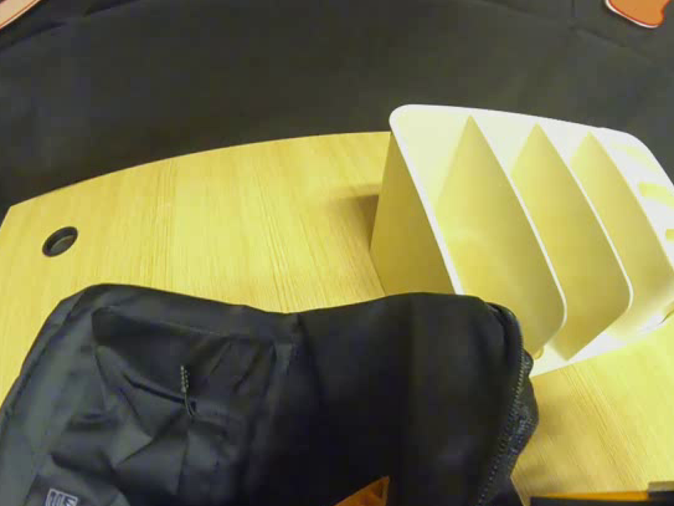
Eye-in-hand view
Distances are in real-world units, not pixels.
The direct distance between the spot at pixel (122, 190) and the spot at pixel (116, 240) works out to 0.127 meters.
The spot at pixel (116, 240) is at a depth of 0.475 meters.
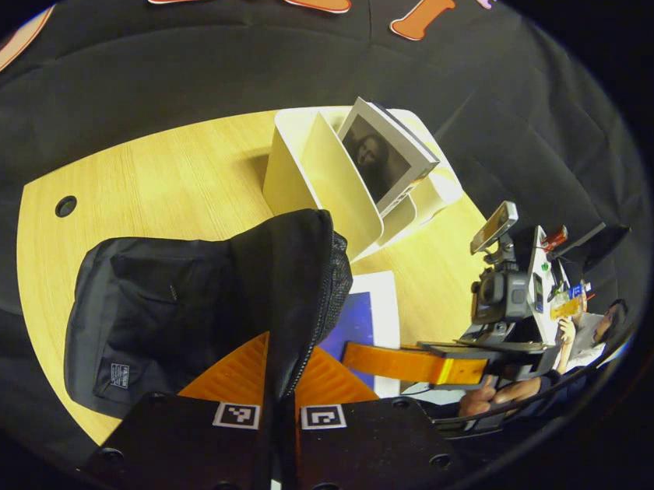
The direct distance between the spot at pixel (128, 383) and the spot at pixel (137, 357) works out to 0.049 meters.
The spot at pixel (451, 243) is at a depth of 0.609 meters.
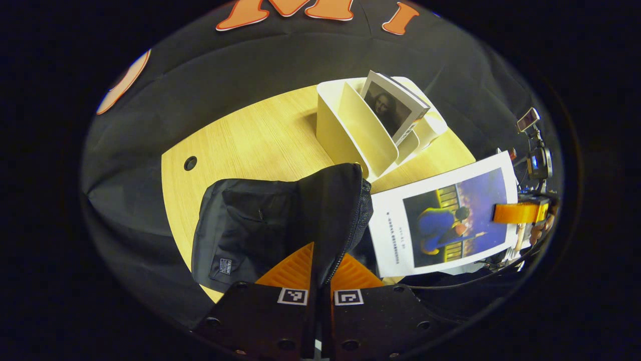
The direct distance between the spot at pixel (226, 273) and the spot at pixel (447, 170) works out to 0.788 meters.
The spot at pixel (205, 199) is at a depth of 0.318 meters.
